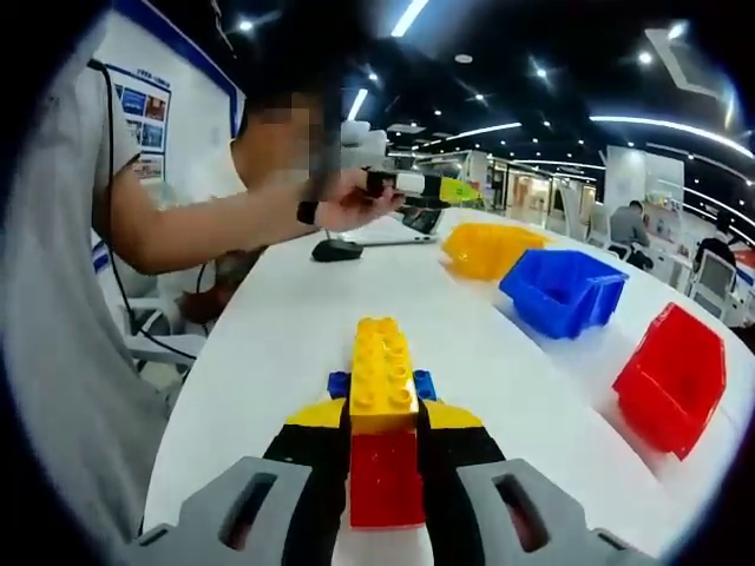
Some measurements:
### If you rotated this photo by 180 degrees, would the blue block located at (422, 380) be the higher of the two, compared with the mouse?
yes

### If the lens is focused on the mouse, should I tell the photographer to turn the focus nearer or farther to sharpen the yellow block located at (383, 406)?
nearer

